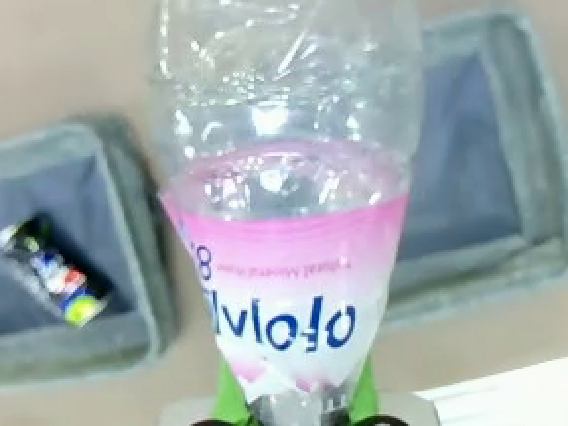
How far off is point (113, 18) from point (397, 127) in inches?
22.50

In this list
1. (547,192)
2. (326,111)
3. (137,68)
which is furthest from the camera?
(137,68)

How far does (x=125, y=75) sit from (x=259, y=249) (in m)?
0.56

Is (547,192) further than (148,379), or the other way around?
(148,379)

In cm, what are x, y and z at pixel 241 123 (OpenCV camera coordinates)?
(-0.6, -1.3, 10.2)

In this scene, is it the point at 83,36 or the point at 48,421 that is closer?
the point at 83,36

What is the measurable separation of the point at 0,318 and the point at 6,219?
10.8 centimetres

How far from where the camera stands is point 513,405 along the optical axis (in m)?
0.80

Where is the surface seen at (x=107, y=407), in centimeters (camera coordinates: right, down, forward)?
(-17.9, 20.1, 70.9)

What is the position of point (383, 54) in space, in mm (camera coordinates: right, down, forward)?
(15, -23, 102)

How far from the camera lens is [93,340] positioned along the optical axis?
2.236 feet

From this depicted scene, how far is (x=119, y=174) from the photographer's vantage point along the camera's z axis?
59.2cm

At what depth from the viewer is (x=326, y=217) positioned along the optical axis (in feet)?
0.33

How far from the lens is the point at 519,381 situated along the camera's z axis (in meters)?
0.79

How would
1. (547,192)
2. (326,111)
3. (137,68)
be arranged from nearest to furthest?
(326,111)
(547,192)
(137,68)

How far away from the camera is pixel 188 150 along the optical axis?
105mm

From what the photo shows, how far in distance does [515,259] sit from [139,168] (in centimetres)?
33.4

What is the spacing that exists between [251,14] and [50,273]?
57.4 cm

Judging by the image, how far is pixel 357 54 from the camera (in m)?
0.10

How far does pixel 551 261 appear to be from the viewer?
0.55 m

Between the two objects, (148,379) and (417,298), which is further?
(148,379)

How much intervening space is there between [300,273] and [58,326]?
2.092ft

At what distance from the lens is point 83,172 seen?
0.65 m
